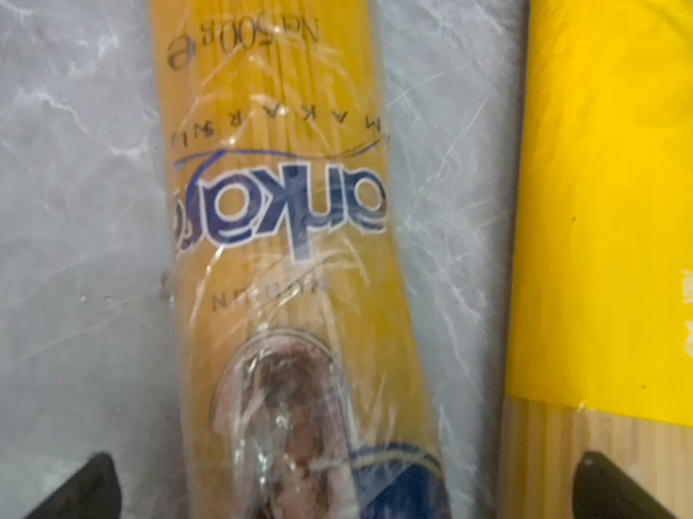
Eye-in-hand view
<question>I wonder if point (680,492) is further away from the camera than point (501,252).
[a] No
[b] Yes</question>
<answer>a</answer>
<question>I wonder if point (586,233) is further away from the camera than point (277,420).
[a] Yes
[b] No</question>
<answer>a</answer>
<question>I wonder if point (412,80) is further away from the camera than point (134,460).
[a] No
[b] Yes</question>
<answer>b</answer>
